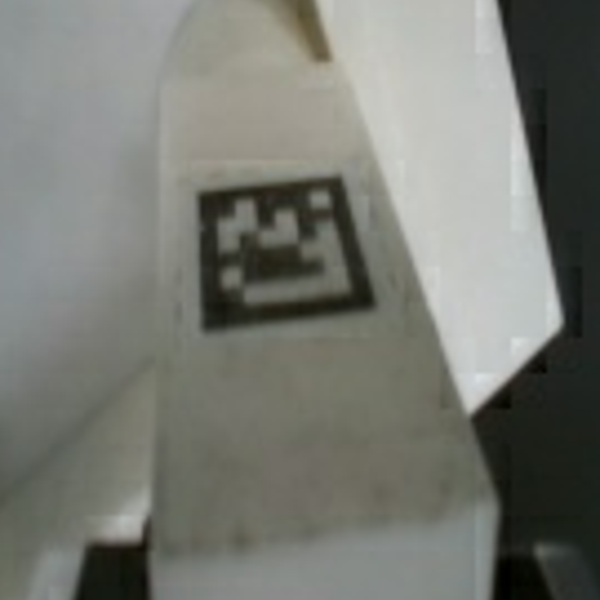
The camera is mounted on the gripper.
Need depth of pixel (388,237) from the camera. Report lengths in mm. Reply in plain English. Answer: Pixel (388,237) appears at a camera distance of 89mm.
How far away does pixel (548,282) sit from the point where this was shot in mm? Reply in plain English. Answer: Pixel (548,282) is at a depth of 145mm.
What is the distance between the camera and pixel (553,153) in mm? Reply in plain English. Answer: The camera sees pixel (553,153) at a depth of 167mm.
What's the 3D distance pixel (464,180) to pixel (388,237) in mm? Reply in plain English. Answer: Between pixel (464,180) and pixel (388,237), the distance is 50mm.
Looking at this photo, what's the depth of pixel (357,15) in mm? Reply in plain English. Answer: Along the camera's viewing axis, pixel (357,15) is 121mm out.
